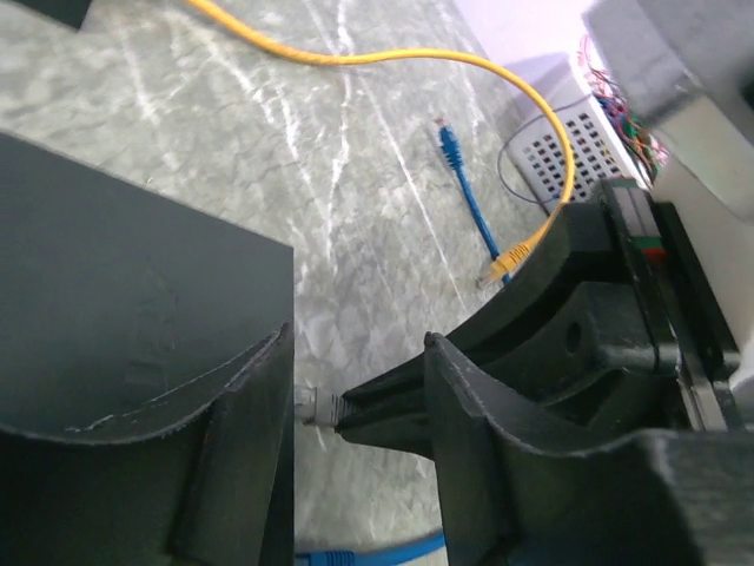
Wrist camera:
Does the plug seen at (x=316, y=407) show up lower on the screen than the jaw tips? yes
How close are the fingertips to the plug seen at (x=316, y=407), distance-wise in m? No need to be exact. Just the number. 0.04
